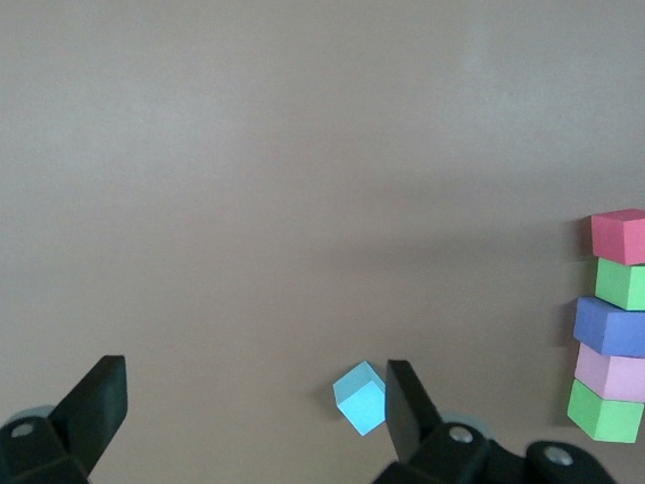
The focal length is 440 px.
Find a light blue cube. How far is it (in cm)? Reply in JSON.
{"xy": [361, 390], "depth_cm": 60.1}
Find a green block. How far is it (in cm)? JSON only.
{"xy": [605, 420], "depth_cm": 60.3}
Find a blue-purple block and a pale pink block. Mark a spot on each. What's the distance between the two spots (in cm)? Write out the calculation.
Blue-purple block: at (611, 329), depth ≈ 58.2 cm
Pale pink block: at (615, 378), depth ≈ 59.0 cm
Difference across the image ≈ 6.9 cm
Depth difference = 59.0 - 58.2 = 0.8 cm
Distance = √(difference across the image² + depth difference²) = √(6.9² + 0.8²) = 6.9 cm
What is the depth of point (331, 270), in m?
0.636
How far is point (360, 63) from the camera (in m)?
0.594
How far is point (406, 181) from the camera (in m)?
0.617
